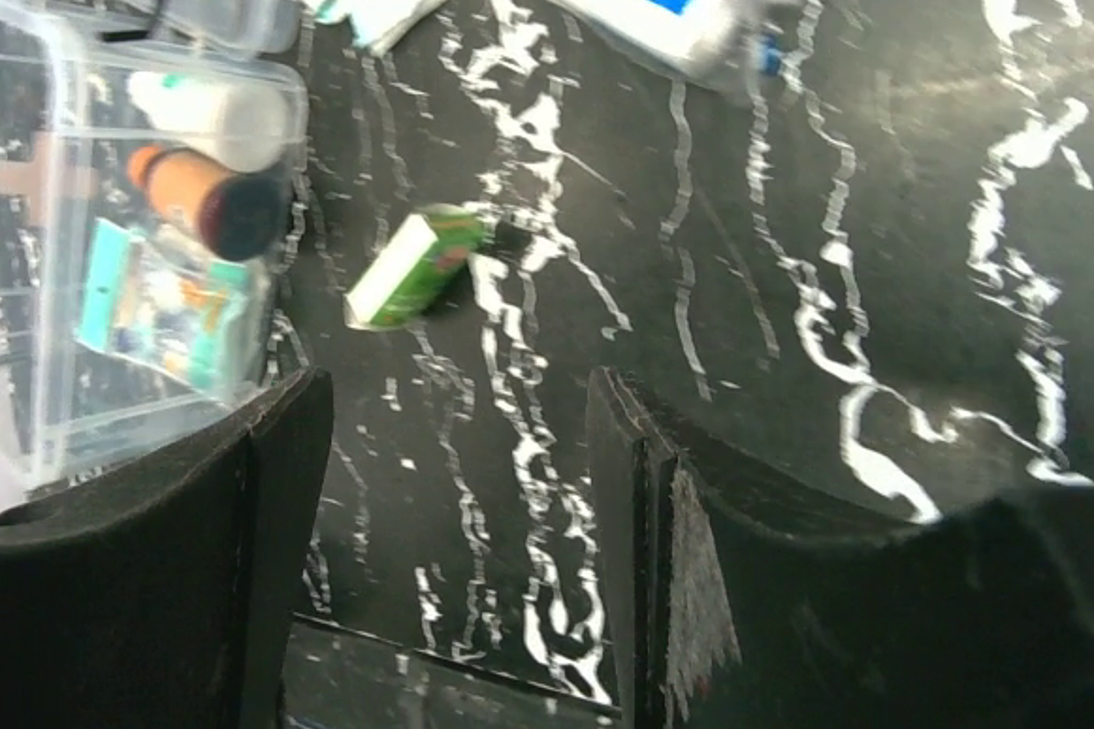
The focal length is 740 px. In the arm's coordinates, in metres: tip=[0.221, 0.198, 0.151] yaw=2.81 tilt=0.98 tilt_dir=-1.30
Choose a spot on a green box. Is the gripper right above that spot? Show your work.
Green box: at (428, 251)
Going straight down, the gripper lands at: (725, 307)
Gap right in the picture ~ -0.109 m
Gap up in the picture ~ 0.015 m
Picture right, in the arm's axes = (cos(yaw), sin(yaw)) = (cos(2.81), sin(2.81)) = (-0.946, 0.326)
Picture up, in the arm's axes = (-sin(yaw), cos(yaw)) = (-0.326, -0.946)
Move = gap right * picture right + gap up * picture up = -0.109 * (-0.946, 0.326) + 0.015 * (-0.326, -0.946) = (0.098, -0.050) m
Goal = tip + move = (0.221, 0.198) + (0.098, -0.050) = (0.319, 0.148) m
Length of the move = sqrt(0.098**2 + (-0.050)**2) = 0.110 m
Lined up (within 0.02 m)? 0.110 >= 0.02, so no
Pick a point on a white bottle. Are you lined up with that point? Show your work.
White bottle: at (236, 121)
Going straight down, the gripper lands at: (725, 307)
Gap right in the picture ~ -0.229 m
Gap up in the picture ~ 0.073 m
Picture right, in the arm's axes = (cos(yaw), sin(yaw)) = (cos(2.81), sin(2.81)) = (-0.946, 0.326)
Picture up, in the arm's axes = (-sin(yaw), cos(yaw)) = (-0.326, -0.946)
Move = gap right * picture right + gap up * picture up = -0.229 * (-0.946, 0.326) + 0.073 * (-0.326, -0.946) = (0.193, -0.144) m
Goal = tip + move = (0.221, 0.198) + (0.193, -0.144) = (0.414, 0.054) m
Length of the move = sqrt(0.193**2 + (-0.144)**2) = 0.241 m
Lined up (within 0.02 m)? 0.241 >= 0.02, so no
